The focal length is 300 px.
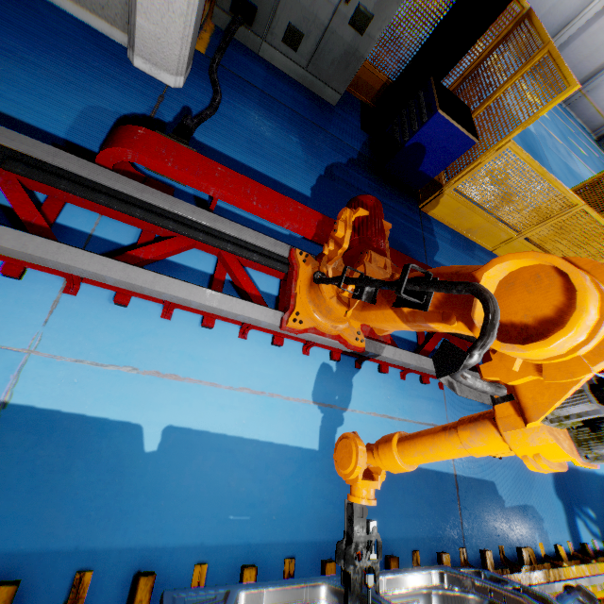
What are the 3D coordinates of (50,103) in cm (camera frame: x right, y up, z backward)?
(-217, 171, -260)

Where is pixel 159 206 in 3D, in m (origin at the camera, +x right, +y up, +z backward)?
(-1.11, 0.74, -2.35)

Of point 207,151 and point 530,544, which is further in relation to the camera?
point 530,544

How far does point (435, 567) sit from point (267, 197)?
122 inches

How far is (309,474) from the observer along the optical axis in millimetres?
2533

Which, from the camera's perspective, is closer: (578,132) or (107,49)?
(107,49)

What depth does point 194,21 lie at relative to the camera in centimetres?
290

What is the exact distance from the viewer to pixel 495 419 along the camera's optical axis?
43.3 inches

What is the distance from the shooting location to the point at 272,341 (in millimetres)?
2799

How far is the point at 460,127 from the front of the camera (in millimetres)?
4047

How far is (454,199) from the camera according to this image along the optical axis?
4945mm

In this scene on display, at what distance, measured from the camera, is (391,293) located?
152 centimetres

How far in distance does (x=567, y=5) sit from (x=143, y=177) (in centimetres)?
2487

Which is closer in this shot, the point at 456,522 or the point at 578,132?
the point at 456,522

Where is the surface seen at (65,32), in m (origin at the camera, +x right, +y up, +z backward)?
(-2.30, 2.63, -2.94)

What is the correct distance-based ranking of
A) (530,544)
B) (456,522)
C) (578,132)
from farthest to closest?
1. (578,132)
2. (530,544)
3. (456,522)

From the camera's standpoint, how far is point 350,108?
5.27 metres

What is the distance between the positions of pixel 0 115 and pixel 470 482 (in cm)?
561

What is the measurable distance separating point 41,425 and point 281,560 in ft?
6.12

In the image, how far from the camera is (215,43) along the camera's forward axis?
405cm

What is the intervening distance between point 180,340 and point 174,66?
2918mm

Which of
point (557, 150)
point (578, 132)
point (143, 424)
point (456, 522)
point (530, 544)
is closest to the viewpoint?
point (143, 424)

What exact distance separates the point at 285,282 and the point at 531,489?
13.7 ft
